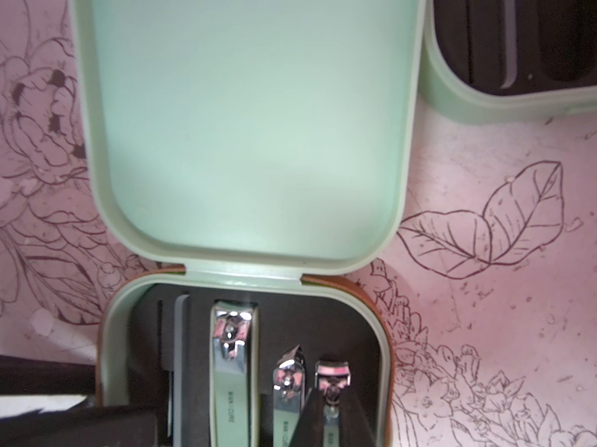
Prompt: vertically in the picture, does the open case at pixel 252,129 go down or up to reach the small clipper at pixel 331,377?
Response: Down

Prompt: Along the horizontal axis, is the open case at pixel 252,129 left of the end effector? True or false?
Response: True

Prompt: Would the gripper fingertips undershoot the open case at pixel 252,129 given a forward move of 0.02 meters? True or false?
Response: True

